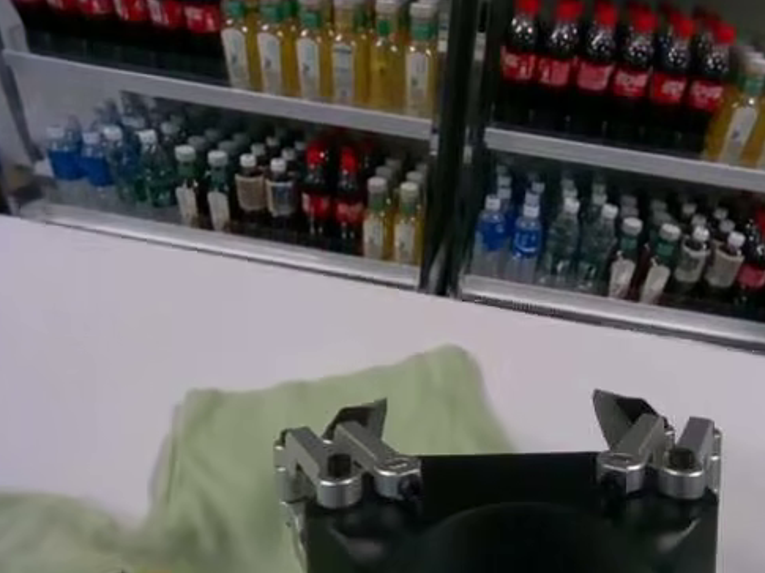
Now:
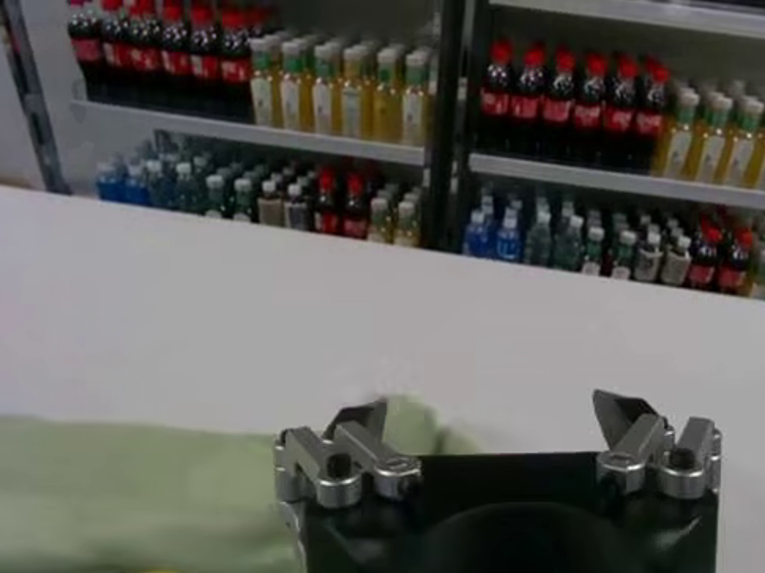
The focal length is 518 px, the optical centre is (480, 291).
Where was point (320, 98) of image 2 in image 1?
[306, 55]
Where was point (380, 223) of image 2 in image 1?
[379, 207]
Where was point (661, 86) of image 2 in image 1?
[725, 48]
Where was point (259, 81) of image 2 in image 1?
[231, 32]
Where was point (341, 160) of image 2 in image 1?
[334, 130]
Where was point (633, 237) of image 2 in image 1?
[675, 232]
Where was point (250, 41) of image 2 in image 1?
out of view
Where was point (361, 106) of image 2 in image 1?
[356, 66]
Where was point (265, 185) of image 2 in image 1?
[244, 159]
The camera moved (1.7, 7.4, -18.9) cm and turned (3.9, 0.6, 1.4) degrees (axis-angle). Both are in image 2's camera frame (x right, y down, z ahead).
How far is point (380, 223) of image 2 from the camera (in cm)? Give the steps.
Match in image 1: (379, 207)
Lens distortion: small
Corrected for the turn = (379, 207) rotated by (-3.9, -0.6, -1.4) degrees = (373, 245)
Shift in y = 245 - 223 = 22 px
Pixels from centre = 245 - 291 = -46 px
Depth = (focal length * move down - pixels from centre * move ahead) / shift = (518 * 7.4 - (-46) * (-18.9)) / 22 = (3833.2 - 869.4) / 22 = 2963.8 / 22 = 134.7 cm
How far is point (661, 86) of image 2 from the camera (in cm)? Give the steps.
Match in image 1: (725, 48)
Lens distortion: small
Corrected for the turn = (725, 48) rotated by (-3.9, -0.6, -1.4) degrees = (706, 85)
Shift in x = 706 - 661 = 45 px
Pixels from centre = 706 - 480 = 226 px
Depth = (focal length * move right - pixels from centre * move ahead) / shift = (518 * 1.7 - 226 * (-18.9)) / 45 = (880.6 - (-4271.4)) / 45 = 5152 / 45 = 114.5 cm
